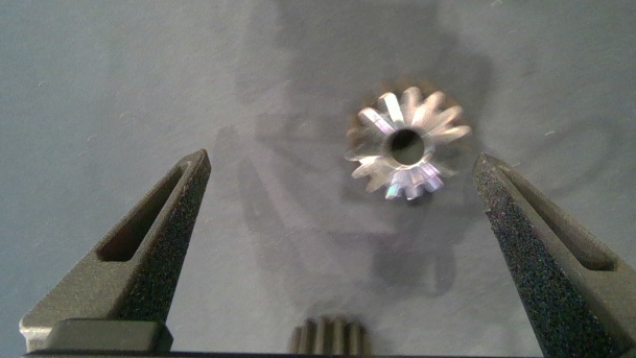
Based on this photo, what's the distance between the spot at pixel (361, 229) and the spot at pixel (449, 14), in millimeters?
approx. 101 millimeters
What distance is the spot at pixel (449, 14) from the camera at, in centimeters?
approx. 12.5 centimeters
